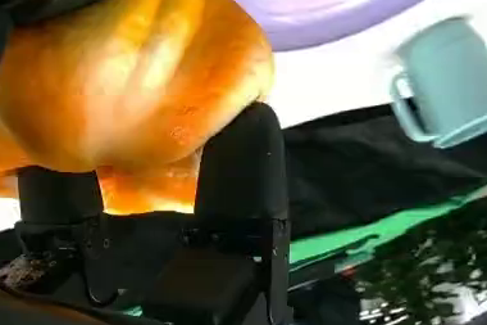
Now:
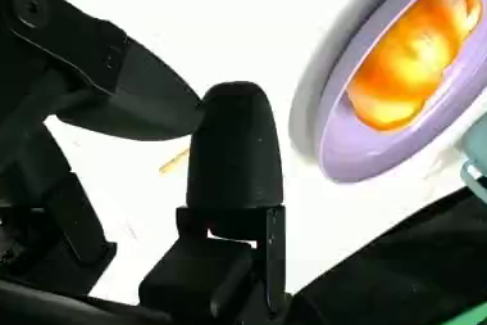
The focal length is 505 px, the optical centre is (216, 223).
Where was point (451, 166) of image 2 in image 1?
[384, 72]
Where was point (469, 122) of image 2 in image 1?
[420, 26]
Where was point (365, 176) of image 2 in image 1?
[274, 49]
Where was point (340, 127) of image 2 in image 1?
out of view
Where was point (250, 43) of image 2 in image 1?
out of view
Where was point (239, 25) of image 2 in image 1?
out of view
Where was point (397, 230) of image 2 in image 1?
[309, 129]
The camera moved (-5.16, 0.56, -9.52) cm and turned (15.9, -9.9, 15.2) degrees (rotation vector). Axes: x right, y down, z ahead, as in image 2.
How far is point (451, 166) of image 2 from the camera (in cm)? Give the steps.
In image 1: (384, 72)
Lens distortion: small
With the camera's turn undone = (384, 72) rotated by (-15.9, 9.9, -15.2) degrees = (445, 160)
Parallax in x = 445 − 451 = -6 px, too small to triangulate
Estimated depth ≈ 59.9 cm
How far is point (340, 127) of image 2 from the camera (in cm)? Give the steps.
In image 1: out of view, so can't triangulate
Estimated depth ≈ 37.4 cm
